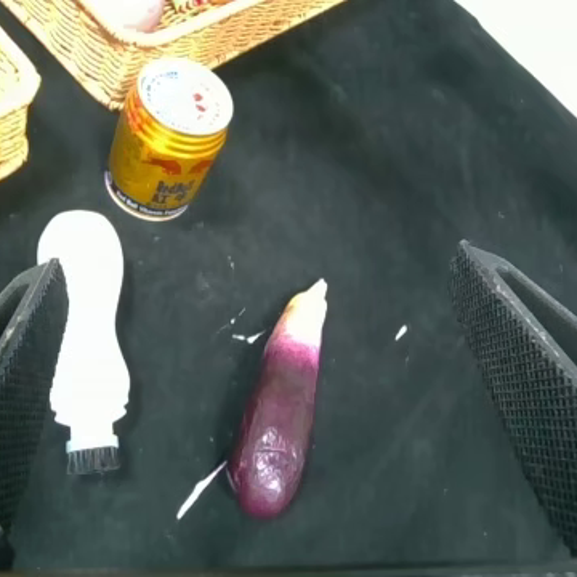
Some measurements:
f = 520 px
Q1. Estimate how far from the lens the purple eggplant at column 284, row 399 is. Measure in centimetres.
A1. Looks like 29.3 centimetres.

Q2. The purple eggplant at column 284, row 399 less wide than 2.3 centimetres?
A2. No.

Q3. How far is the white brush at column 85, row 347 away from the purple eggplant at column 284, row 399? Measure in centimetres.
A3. Straight line: 11.4 centimetres.

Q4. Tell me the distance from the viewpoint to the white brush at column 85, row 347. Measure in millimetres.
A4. About 279 millimetres.

